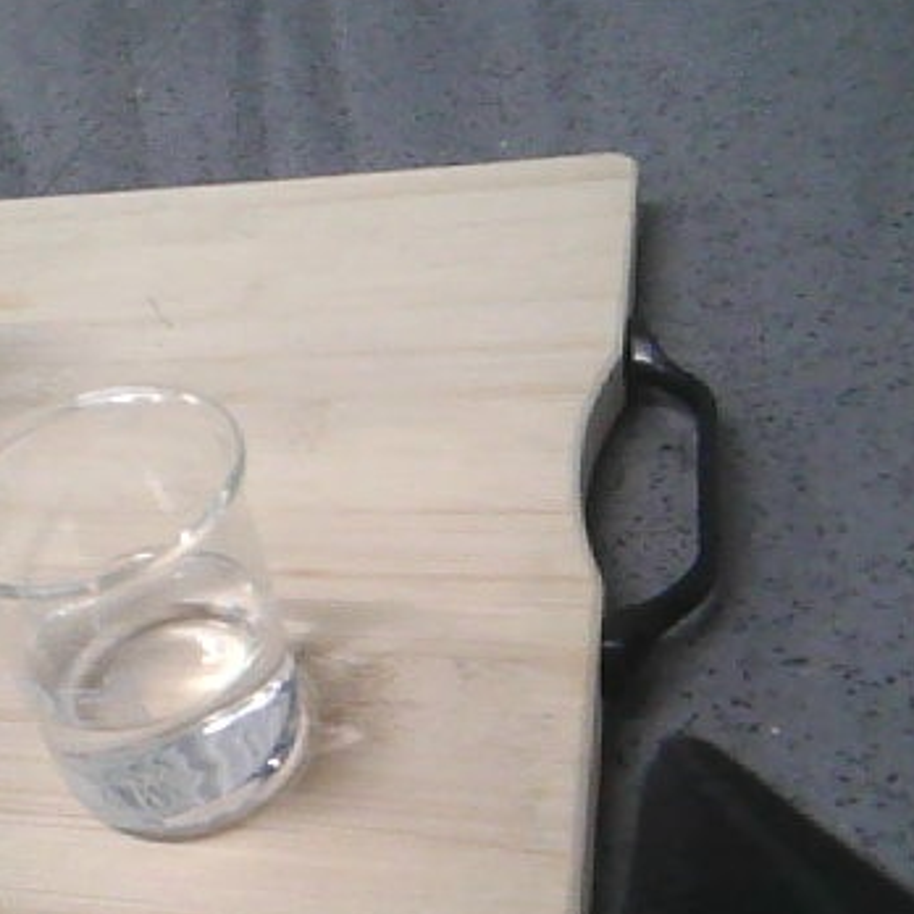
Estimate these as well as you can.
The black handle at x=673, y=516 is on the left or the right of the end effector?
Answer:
Right!
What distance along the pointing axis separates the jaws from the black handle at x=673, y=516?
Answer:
Roughly 156mm ahead of the tips.
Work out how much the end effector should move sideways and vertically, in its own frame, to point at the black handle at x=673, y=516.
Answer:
You'd move 82mm right and 32mm down.
